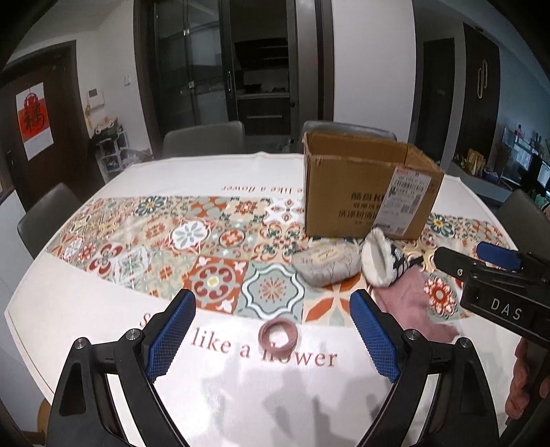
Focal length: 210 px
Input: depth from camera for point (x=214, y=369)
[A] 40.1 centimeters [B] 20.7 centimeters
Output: B
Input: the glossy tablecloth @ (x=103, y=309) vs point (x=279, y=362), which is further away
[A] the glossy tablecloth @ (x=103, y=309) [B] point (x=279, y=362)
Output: A
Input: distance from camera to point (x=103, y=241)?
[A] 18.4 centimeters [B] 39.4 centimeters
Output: B
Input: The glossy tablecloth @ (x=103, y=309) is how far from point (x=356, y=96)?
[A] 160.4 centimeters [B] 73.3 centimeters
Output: A
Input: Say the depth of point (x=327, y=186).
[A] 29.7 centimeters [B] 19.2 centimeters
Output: A
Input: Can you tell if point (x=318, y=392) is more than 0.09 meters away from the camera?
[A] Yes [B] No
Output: A
